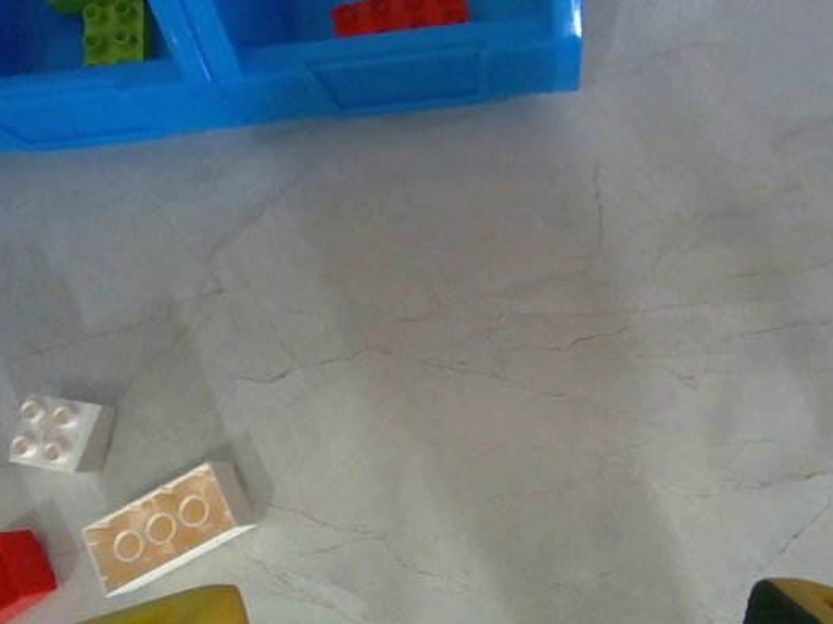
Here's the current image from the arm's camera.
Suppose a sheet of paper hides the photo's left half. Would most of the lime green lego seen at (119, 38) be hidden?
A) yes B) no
A
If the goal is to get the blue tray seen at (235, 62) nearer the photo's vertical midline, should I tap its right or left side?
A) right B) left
B
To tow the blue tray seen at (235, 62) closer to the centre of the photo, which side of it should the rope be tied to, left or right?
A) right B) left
A
